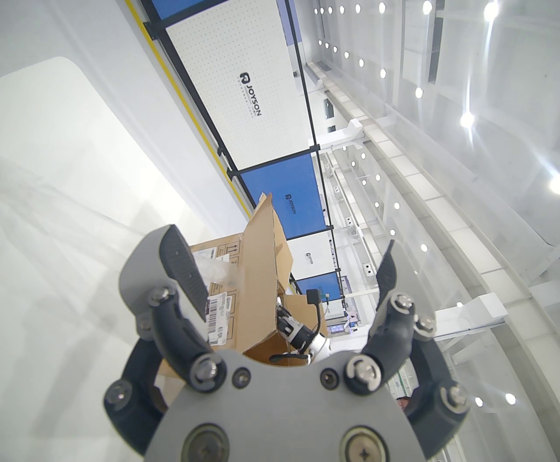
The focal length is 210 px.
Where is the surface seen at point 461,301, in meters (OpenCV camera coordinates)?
(3.878, 1.562, 4.417)

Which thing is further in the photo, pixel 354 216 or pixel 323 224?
pixel 354 216

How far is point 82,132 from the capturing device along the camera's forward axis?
0.304 m

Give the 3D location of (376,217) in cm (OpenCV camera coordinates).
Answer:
(316.6, -46.4, 723.9)

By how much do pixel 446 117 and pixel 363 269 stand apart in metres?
4.318

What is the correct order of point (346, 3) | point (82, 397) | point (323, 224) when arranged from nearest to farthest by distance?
point (82, 397), point (323, 224), point (346, 3)

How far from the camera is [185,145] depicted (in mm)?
1813

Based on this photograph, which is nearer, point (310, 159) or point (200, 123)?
point (200, 123)

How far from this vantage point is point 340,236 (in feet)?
22.044

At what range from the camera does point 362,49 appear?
593.2cm

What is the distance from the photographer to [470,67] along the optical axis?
131.38 inches

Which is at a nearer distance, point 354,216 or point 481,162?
point 481,162

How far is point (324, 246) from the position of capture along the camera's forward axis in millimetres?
3779

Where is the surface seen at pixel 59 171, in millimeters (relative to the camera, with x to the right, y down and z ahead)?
(-306, -81, 263)

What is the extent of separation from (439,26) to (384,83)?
1938 mm

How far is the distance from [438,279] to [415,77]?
4.808 m

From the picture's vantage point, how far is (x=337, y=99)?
23.336 ft

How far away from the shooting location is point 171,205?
481 mm

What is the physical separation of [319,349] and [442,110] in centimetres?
579.0

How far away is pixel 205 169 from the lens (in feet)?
6.839

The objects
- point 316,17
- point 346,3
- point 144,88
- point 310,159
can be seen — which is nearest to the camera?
point 144,88

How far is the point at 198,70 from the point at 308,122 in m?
1.166

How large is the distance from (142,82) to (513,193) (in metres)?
5.352
